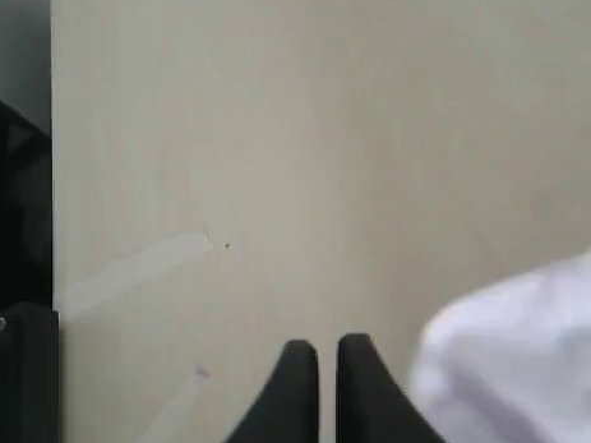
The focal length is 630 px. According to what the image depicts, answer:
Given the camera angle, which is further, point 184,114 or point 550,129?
point 184,114

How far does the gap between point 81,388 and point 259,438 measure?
0.966 feet

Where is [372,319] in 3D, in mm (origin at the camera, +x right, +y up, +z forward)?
(36, -46, 296)

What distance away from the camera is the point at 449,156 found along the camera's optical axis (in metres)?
0.32

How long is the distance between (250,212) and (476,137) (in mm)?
130

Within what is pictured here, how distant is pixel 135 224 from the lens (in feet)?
1.27

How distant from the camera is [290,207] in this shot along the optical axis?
347mm

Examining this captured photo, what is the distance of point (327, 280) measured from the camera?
316mm

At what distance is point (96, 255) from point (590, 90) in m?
0.29

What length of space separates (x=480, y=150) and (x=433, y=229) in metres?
0.05

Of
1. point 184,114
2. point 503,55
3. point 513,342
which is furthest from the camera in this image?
point 184,114

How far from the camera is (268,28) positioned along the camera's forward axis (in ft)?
1.39

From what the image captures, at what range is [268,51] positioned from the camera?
1.353 ft

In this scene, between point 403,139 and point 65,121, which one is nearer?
point 403,139

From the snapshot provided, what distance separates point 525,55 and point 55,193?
30.9 cm

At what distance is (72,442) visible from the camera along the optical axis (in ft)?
1.09

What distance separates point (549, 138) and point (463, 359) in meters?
0.12

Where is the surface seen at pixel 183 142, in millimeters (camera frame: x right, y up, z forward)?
(-72, 51, 406)

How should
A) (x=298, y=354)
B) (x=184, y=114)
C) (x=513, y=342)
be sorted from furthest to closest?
(x=184, y=114) → (x=513, y=342) → (x=298, y=354)

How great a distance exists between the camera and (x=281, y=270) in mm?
330

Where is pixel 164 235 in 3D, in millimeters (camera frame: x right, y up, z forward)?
(-77, -8, 375)

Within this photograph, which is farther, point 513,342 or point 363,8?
point 363,8

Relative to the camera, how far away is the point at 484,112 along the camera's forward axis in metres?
0.32
